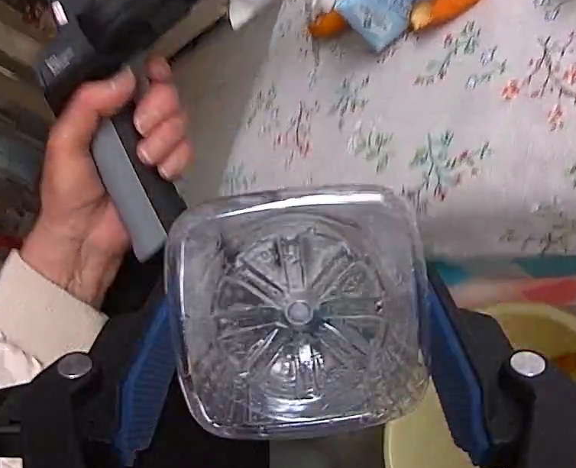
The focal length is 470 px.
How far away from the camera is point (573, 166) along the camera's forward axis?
6.52 inches

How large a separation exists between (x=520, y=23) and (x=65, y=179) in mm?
274

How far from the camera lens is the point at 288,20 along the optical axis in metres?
0.427

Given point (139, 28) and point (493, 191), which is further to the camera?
point (139, 28)

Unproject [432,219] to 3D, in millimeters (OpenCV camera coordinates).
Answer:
(69, -6, 218)

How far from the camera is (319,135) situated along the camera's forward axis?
31.6 centimetres

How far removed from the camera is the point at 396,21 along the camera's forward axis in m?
0.260

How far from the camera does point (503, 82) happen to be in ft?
0.685

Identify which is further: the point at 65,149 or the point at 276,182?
the point at 276,182

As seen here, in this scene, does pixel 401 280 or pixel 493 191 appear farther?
pixel 493 191

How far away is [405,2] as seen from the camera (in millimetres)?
249

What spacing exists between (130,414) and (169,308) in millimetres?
35

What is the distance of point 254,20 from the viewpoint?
5.485 ft

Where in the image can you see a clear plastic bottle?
(296, 311)

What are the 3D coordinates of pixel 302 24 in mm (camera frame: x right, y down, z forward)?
(13, -191, 401)

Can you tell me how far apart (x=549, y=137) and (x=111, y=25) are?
22.1 centimetres

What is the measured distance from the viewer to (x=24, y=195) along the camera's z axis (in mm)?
4219

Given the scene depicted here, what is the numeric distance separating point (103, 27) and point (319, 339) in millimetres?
195
